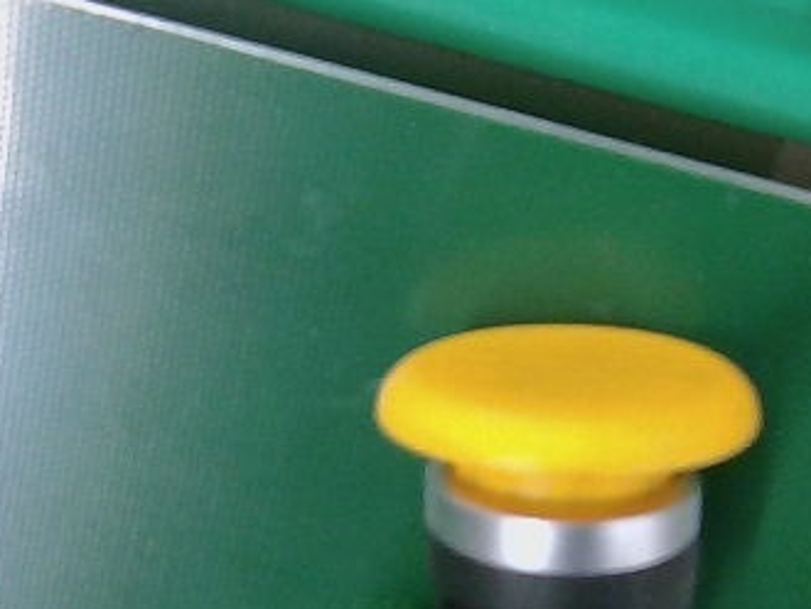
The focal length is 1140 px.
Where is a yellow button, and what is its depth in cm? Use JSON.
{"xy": [559, 421], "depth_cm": 11.7}
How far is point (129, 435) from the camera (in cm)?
14.2
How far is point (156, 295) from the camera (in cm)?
13.8
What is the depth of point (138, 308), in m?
0.14
